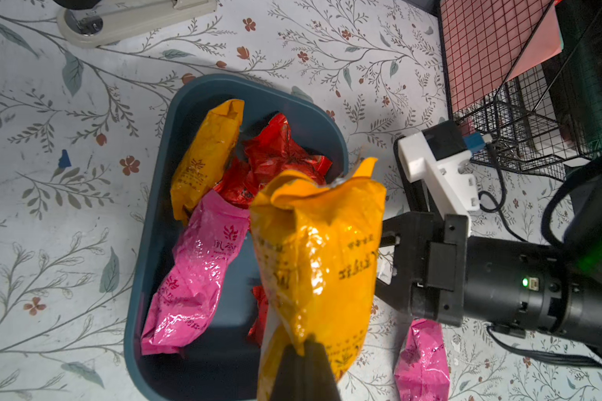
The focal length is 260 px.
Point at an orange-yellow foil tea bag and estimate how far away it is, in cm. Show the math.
Pixel: (201, 167)
Edges: (174, 217), (239, 100)
Apparent size = sqrt((239 - 174)**2 + (217 - 100)**2) = 134 px
Actual size ~ 11.0 cm
Distance from the camera = focal length * actual size / apparent size = 260 * 11.0 / 134 = 21.3 cm
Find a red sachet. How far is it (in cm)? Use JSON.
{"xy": [255, 332], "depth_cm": 24.4}
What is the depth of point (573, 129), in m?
0.446
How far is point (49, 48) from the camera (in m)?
0.233
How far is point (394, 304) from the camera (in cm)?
18.0
